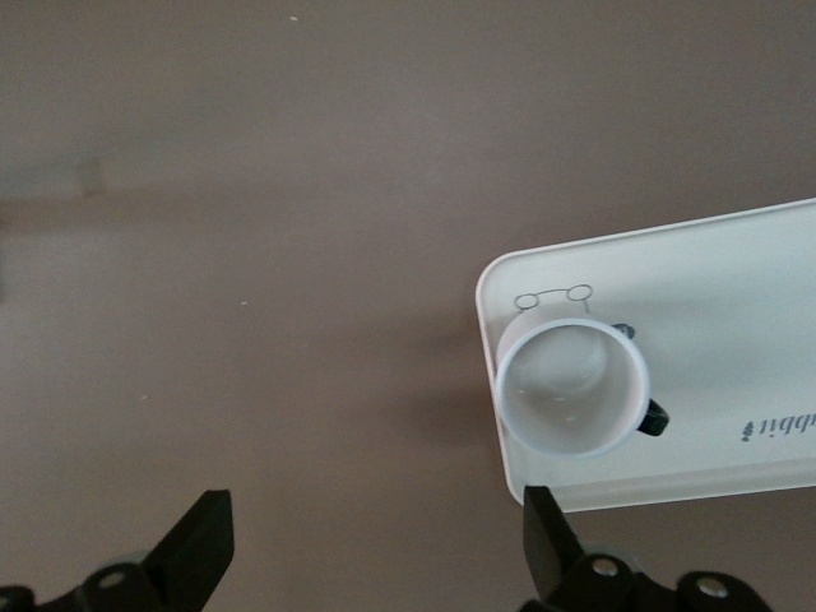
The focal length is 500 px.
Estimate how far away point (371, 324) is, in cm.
40.8
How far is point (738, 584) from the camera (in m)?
0.094
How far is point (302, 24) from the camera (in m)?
0.374
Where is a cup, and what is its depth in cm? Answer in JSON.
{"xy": [574, 388], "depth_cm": 39.5}
